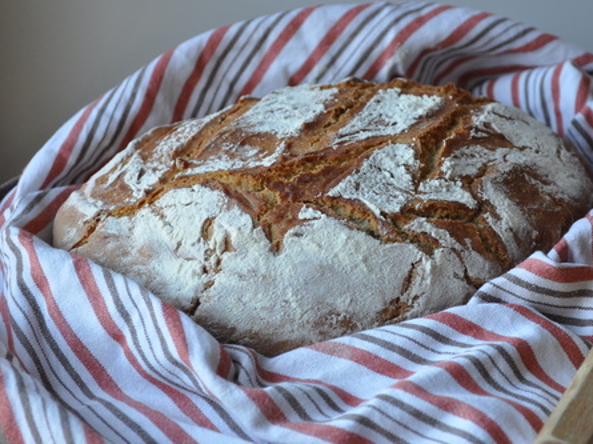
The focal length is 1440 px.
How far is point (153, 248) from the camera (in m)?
0.769
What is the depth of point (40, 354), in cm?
74.3
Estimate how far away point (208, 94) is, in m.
0.989
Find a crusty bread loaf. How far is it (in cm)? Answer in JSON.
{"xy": [329, 208], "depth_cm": 77.2}
